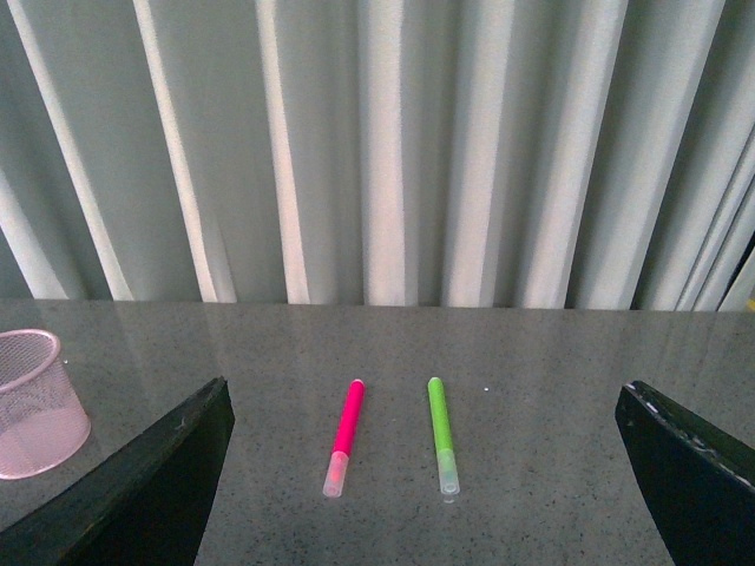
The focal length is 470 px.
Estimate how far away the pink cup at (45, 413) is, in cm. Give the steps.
Physical size ≈ 12.2 cm
Edges: (45, 331), (45, 471)
Apparent size = 471 - 331 = 140 px
Distance from the camera = focal length * physical size / apparent size = 470 * 12.2 / 140 = 41.0 cm
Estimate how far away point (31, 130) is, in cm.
58.4
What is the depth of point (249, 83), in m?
0.549
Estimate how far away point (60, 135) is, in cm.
53.4
